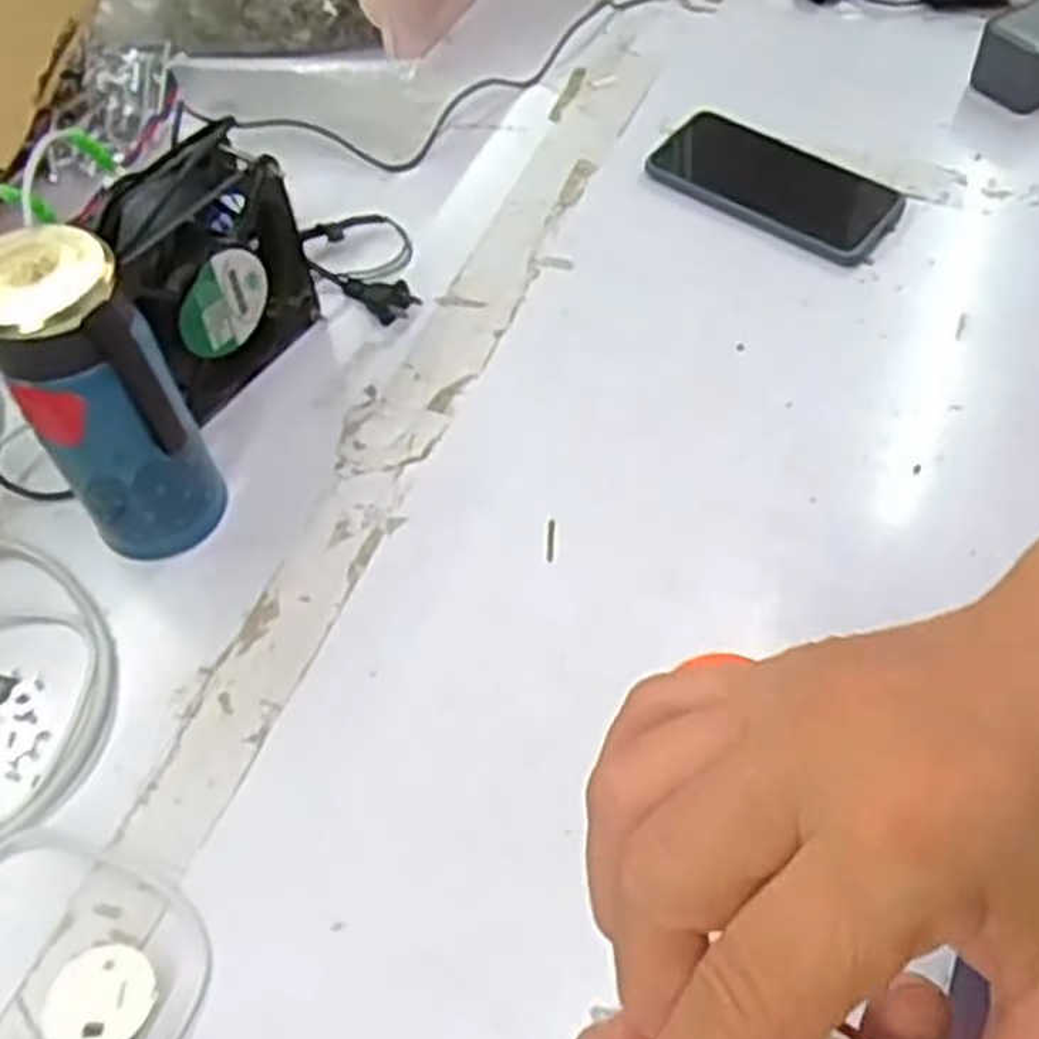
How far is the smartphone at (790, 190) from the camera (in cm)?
70.9
